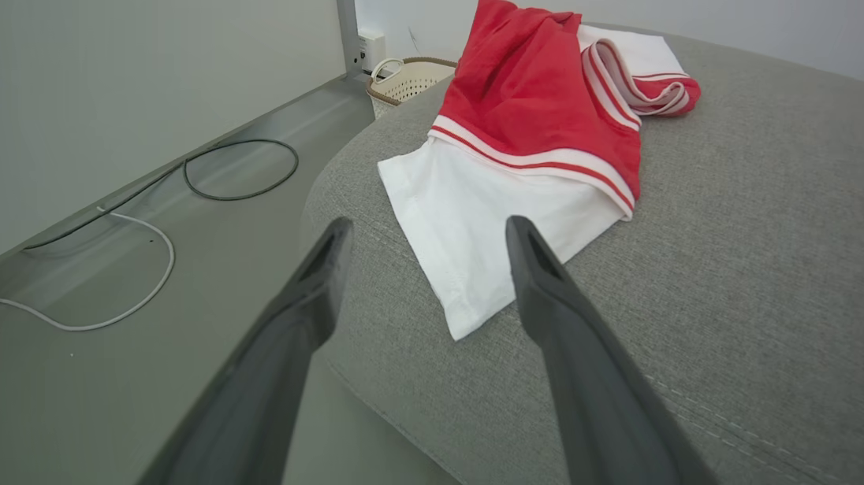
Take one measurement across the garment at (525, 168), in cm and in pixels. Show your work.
Physical span: about 13.1 cm
Endpoints: (438, 114), (612, 222)
Span in the image = sqrt((612 - 438)^2 + (222 - 114)^2) = 205 px
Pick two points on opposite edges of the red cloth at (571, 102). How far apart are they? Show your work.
Physical span: about 13.3 cm
Endpoints: (461, 59), (638, 129)
Span in the image = sqrt((638 - 461)^2 + (129 - 59)^2) = 190 px
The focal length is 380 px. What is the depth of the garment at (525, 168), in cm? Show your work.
Distance = focal length * physical span / span in the image = 380 * 13.1 / 205 = 24.3 cm
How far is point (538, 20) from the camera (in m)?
0.282
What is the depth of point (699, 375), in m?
0.171
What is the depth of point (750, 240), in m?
0.199
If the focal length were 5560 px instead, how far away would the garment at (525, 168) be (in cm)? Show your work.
Distance = focal length * physical span / span in the image = 5560 * 13.1 / 205 = 355.3 cm
